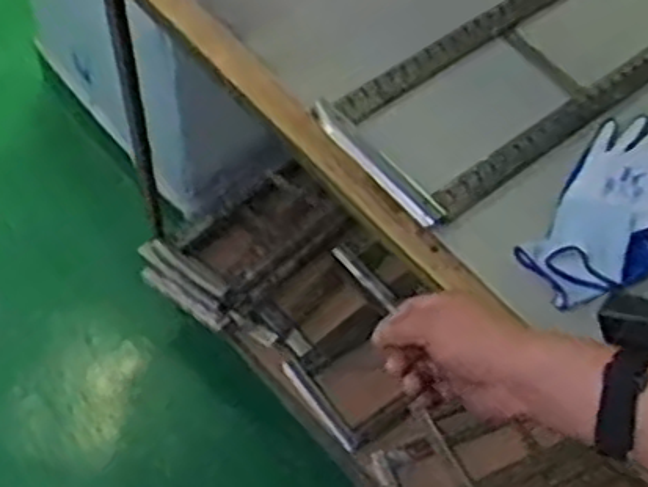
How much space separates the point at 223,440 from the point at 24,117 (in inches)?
37.52

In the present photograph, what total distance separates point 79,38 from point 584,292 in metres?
1.159

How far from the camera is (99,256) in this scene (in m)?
1.778

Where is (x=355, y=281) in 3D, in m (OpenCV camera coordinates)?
(0.055, 0.068, 1.603)

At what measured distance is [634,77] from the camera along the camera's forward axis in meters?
0.994

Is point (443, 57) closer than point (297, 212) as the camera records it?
Yes

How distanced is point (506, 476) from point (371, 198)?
74.8 centimetres

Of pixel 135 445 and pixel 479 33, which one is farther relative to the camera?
pixel 135 445

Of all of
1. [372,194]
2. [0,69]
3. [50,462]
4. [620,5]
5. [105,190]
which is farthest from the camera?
[0,69]

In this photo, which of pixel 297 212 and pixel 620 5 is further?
pixel 297 212

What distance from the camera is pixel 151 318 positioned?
68.25 inches

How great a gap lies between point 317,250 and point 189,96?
358 millimetres

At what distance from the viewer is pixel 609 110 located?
0.977 metres

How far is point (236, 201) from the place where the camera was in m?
1.680

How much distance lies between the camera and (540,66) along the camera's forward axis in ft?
3.326

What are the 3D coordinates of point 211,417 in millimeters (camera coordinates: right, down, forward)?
(-208, 318, 1669)

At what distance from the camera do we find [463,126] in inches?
36.28

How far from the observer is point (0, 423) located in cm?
159.6

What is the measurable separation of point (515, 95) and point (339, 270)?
0.705 meters

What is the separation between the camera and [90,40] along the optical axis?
164.3cm

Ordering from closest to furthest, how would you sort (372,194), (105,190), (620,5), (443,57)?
(372,194)
(443,57)
(620,5)
(105,190)

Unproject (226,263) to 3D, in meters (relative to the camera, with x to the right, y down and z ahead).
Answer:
(-0.181, 0.037, 1.693)

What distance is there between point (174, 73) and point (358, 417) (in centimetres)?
64.3
